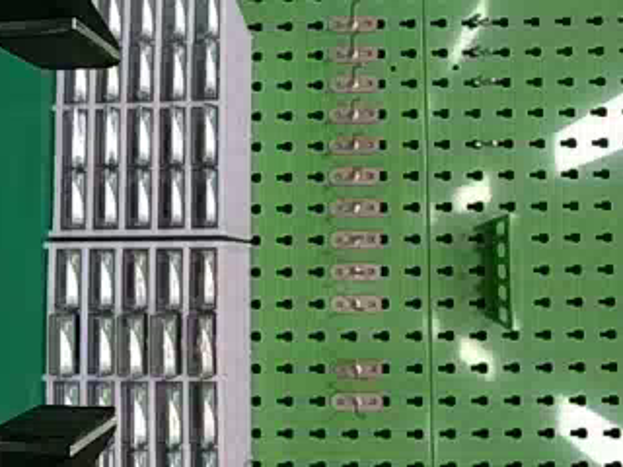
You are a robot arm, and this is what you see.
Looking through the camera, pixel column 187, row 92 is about 0.53 metres away.
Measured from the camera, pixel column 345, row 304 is 0.65 metres away.
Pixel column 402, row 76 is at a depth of 0.67 metres.
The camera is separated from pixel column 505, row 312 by 0.58 metres.
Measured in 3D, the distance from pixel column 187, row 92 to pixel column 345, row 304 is 0.37 metres.
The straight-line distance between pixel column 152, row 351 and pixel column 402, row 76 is 0.54 metres.
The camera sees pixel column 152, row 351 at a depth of 0.50 metres.
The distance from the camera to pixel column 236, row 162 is 0.58 metres.
